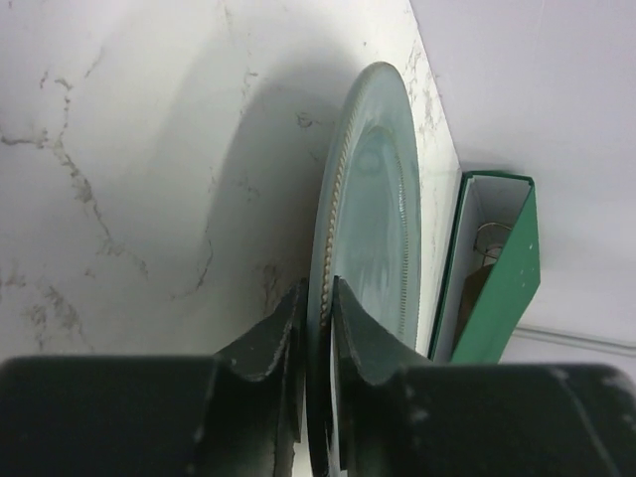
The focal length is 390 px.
How much distance separates the camera from the spot at pixel (178, 151)? No need to be exact. Tell me briefly.
Answer:
I'd say 0.12 m.
How much distance separates the camera from the spot at pixel (61, 282)? No need to be exact. Tell me briefly.
Answer:
I'd say 0.10 m.
How much distance separates the camera from the spot at pixel (497, 216)? No need to be exact. Tell me briefly.
Answer:
I'd say 0.52 m.
How much distance separates the camera from the spot at pixel (148, 340)? No need to be exact. Tell me briefly.
Answer:
I'd say 0.12 m.
